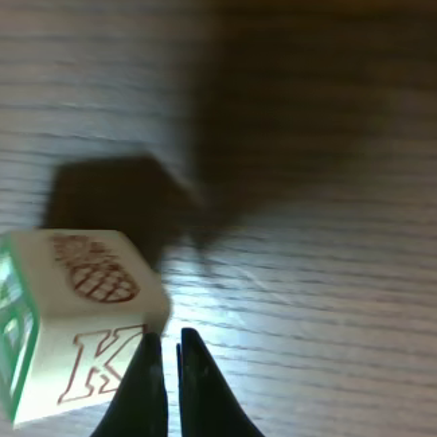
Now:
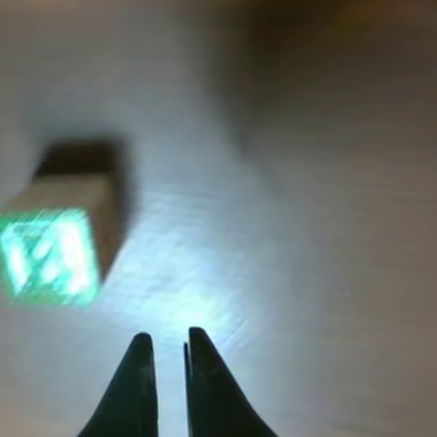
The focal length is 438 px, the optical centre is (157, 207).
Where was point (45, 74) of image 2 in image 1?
out of view
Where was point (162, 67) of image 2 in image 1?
[28, 63]
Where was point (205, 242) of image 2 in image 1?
hidden
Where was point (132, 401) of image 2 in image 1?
on the gripper
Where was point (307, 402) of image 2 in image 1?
out of view
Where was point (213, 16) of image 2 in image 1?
out of view
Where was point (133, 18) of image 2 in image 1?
out of view
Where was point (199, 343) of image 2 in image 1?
on the gripper
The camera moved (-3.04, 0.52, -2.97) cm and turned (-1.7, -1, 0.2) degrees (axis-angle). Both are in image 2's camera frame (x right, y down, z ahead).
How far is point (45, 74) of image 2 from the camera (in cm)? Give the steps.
Same point in image 1: out of view, so can't triangulate
Depth by eye ≈ 13.9 cm
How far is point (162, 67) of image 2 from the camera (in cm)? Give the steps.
Same point in image 1: (28, 63)
Lens distortion: small
With the camera's turn undone = (28, 63) rotated by (1.7, 1, -0.2) degrees = (34, 50)
Shift in x = 34 − 162 = -128 px
Pixels from centre = 34 − 157 = -123 px
Depth = (focal length × move right − pixels from centre × move ahead) / shift = (438 × (-3.04) − (-123) × (-2.97)) / (-128) = (-1331.52 − 365.31) / (-128) = -1696.83 / (-128) = 13.3 cm
